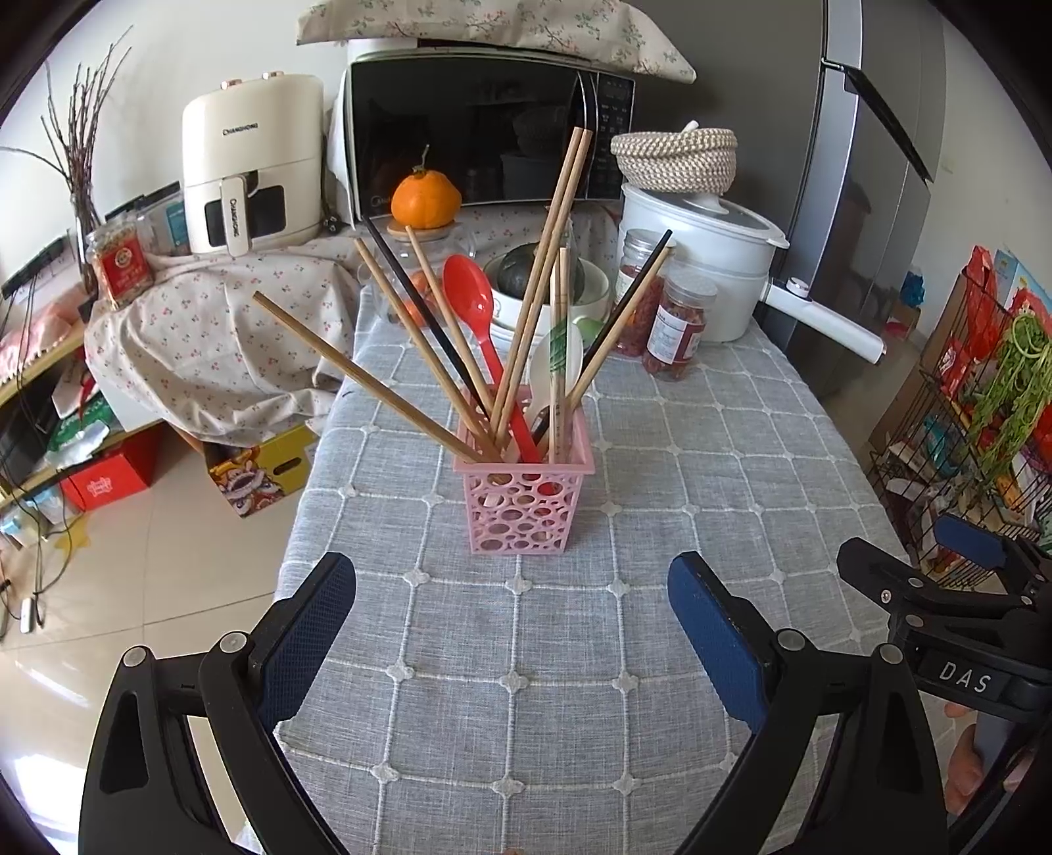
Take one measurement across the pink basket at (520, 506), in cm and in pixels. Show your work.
Real size ≈ 7.3 cm
Edges: (466, 503), (584, 477)
Apparent size = √((584 - 466)² + (503 - 477)²) = 121 px
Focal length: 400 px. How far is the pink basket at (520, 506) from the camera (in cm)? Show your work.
Distance = focal length · real size / apparent size = 400 · 7.3 / 121 = 24.1 cm
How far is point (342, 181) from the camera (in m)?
0.46
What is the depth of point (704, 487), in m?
0.34
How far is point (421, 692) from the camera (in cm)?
21.2
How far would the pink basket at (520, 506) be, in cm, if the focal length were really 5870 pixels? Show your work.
Distance = focal length · real size / apparent size = 5870 · 7.3 / 121 = 354.1 cm
